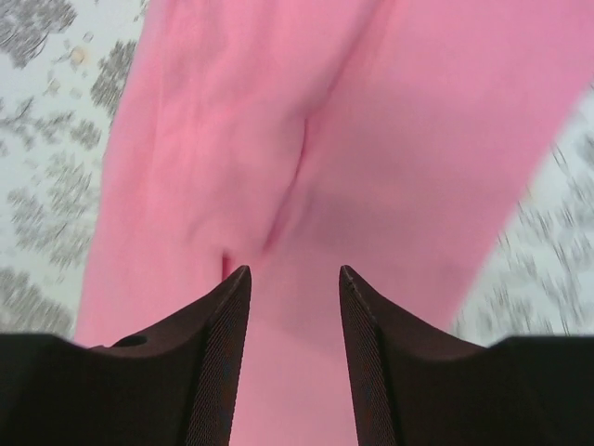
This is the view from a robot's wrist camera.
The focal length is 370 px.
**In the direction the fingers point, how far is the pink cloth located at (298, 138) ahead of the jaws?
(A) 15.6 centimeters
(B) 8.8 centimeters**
(B)

